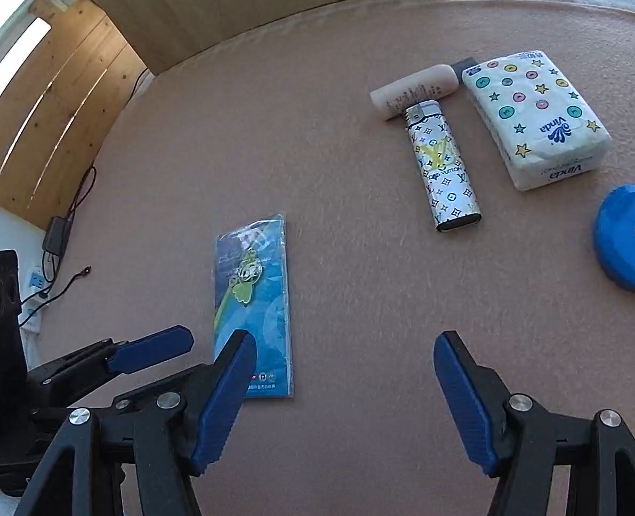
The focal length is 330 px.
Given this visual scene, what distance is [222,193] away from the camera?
25.2 cm

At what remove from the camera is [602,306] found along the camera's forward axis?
0.10m

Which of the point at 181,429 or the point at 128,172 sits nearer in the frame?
the point at 181,429

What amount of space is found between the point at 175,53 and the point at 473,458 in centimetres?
63.2

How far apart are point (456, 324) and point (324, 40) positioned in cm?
27.9

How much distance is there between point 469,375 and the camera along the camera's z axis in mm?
85

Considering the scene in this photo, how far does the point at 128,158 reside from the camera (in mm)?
413

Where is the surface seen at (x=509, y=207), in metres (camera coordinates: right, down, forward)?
(0.092, -0.024, 0.138)

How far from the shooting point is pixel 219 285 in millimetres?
209

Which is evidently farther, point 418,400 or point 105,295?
point 105,295

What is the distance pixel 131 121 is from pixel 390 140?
50.9cm

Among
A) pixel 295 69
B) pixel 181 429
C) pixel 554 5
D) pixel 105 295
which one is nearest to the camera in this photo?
pixel 181 429

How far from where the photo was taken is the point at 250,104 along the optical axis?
284mm

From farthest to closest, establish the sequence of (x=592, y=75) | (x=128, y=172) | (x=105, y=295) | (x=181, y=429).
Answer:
(x=128, y=172), (x=105, y=295), (x=592, y=75), (x=181, y=429)

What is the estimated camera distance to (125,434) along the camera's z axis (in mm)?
66

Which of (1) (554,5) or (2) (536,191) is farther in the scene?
(1) (554,5)

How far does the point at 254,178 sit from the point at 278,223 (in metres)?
0.06

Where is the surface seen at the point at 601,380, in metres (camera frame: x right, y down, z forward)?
(0.117, 0.053, 0.092)

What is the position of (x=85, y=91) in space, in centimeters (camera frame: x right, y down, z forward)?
(-48.1, -32.9, 48.3)

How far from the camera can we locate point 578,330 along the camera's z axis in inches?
4.14

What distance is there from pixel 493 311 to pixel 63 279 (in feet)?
1.88

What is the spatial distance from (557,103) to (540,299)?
9.3 cm

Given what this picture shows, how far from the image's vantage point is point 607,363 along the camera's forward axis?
93 mm
